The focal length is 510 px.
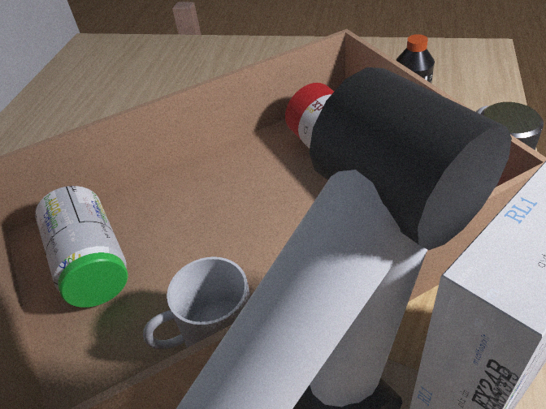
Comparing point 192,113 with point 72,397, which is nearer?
point 72,397

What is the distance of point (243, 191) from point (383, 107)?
1.629ft

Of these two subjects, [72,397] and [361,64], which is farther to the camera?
[361,64]

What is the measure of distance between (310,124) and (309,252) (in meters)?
0.482

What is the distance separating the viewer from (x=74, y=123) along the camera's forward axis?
912 mm

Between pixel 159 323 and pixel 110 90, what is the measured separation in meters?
0.611

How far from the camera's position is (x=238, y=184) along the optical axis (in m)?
0.753

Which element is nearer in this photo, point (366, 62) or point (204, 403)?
point (204, 403)

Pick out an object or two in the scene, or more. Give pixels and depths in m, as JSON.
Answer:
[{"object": "mug", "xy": [201, 301], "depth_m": 0.594}, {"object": "jar", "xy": [80, 247], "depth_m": 0.580}]

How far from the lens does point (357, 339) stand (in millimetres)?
335

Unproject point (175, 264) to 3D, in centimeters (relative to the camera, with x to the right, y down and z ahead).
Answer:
(-12.6, 7.8, 65.8)

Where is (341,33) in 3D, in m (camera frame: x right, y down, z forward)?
(0.109, -0.272, 0.804)

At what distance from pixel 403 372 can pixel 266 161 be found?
380mm

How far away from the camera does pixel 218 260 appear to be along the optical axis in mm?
549

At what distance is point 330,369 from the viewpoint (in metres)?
0.364

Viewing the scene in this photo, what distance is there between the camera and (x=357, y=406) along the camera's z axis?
37.8 centimetres

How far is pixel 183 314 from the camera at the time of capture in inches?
22.31

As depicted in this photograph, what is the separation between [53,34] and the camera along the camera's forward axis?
1.092m
